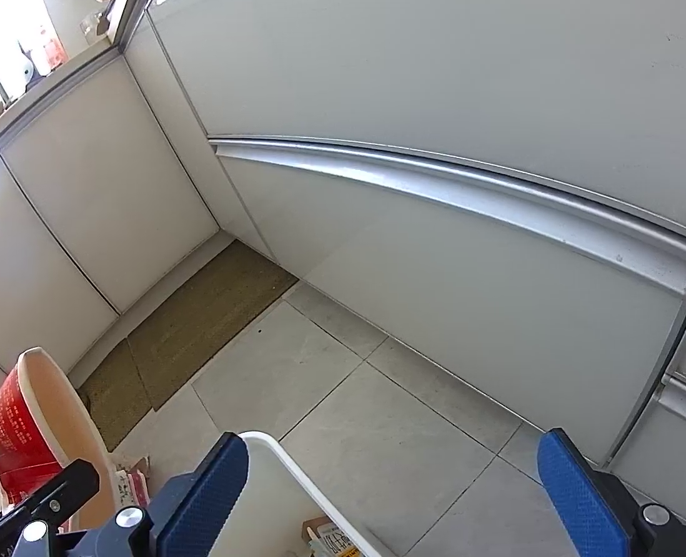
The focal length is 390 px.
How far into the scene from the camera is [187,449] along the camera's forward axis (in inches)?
26.71

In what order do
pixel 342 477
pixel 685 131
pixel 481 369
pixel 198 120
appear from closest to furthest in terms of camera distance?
pixel 685 131, pixel 481 369, pixel 342 477, pixel 198 120

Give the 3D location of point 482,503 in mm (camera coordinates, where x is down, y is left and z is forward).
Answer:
(300, -182, 428)

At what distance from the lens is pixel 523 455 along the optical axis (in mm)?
454

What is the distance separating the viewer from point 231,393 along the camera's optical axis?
2.440 feet

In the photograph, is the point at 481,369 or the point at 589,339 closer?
the point at 589,339

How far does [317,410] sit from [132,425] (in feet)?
1.663

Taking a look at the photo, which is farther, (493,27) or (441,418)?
(441,418)

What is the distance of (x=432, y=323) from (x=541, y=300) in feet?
0.630

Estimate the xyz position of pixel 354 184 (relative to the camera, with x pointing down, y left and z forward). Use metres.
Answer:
(-0.094, -0.010, 0.377)

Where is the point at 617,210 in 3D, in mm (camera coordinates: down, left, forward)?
(-43, -147, 169)

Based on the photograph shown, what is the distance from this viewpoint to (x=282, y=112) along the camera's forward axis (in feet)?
1.281

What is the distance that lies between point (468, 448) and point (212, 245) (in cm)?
94.5

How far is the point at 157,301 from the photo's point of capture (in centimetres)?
108.9

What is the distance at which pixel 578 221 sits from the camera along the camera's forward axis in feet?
0.654

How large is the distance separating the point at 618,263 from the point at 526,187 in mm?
73

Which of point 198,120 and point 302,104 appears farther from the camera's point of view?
point 198,120

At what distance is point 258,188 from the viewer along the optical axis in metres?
0.621

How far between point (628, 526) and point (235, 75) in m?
0.511

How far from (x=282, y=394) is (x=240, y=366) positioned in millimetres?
146

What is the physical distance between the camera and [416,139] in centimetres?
26.8

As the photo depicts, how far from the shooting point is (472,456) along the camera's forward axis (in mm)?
484

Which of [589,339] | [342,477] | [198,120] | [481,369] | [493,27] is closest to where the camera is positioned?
[493,27]
